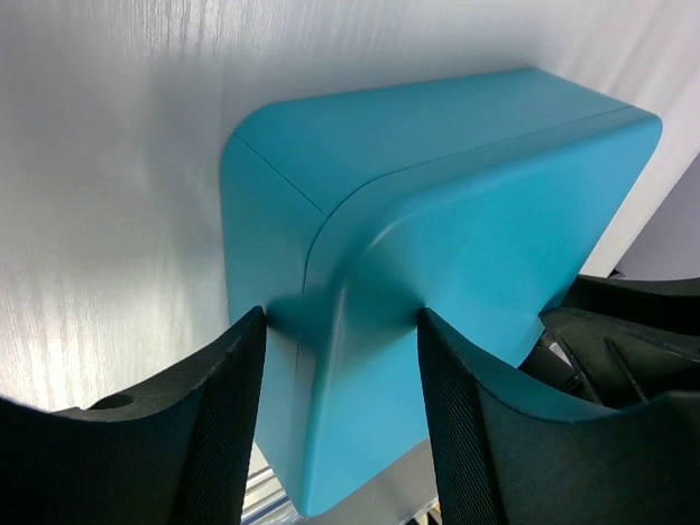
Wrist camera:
The point at [456, 47] is it farther from camera than the point at [442, 210]? (yes/no) Yes.
Camera-wise, the point at [670, 282] or the point at [283, 394], which is closer? The point at [283, 394].
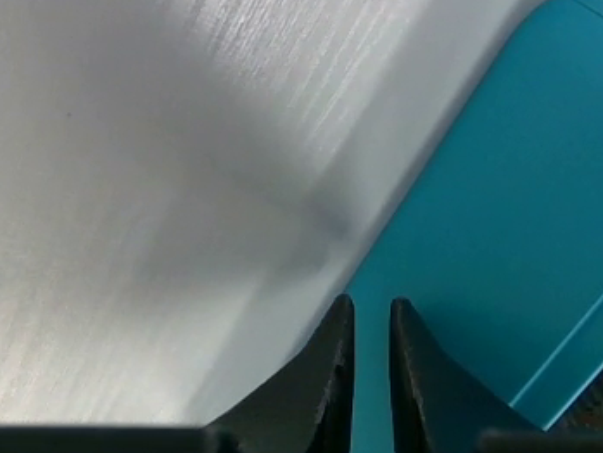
Camera-wise, the point at [498, 353] or the point at [317, 291], which is closer? The point at [498, 353].
